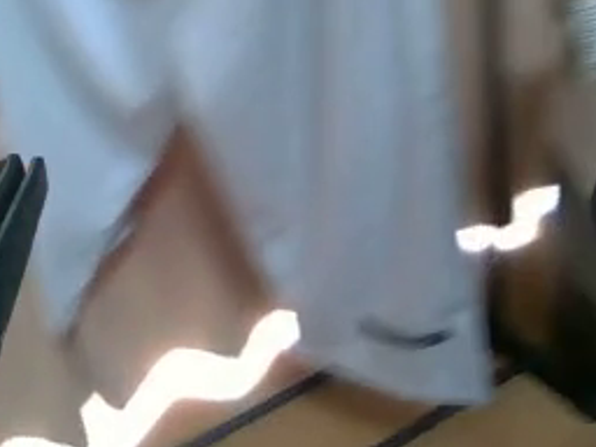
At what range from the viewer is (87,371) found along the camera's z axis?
3.288 feet

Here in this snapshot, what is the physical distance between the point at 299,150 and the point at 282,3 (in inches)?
5.80

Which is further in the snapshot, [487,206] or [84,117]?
[487,206]

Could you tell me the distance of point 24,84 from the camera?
750 millimetres

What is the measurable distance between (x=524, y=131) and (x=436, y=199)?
1.882ft

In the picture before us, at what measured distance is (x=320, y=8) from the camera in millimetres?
668

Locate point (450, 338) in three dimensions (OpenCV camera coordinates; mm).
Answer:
(159, 122, 815)

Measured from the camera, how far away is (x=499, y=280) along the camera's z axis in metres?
1.246

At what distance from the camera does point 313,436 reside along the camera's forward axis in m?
1.028

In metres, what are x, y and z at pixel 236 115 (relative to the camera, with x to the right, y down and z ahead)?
(-0.063, -0.107, 0.744)

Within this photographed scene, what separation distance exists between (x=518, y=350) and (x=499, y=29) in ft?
1.550

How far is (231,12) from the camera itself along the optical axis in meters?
0.726

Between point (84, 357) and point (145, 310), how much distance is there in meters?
0.099

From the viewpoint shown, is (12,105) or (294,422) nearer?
(12,105)

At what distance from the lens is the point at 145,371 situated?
1.051 m

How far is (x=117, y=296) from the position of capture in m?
0.964

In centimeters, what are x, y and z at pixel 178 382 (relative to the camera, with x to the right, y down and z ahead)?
(-17.6, 23.0, 109.2)

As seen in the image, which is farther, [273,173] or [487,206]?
[487,206]

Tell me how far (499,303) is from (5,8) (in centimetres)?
83.8

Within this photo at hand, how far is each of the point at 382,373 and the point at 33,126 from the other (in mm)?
484

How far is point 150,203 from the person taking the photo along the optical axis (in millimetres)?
917
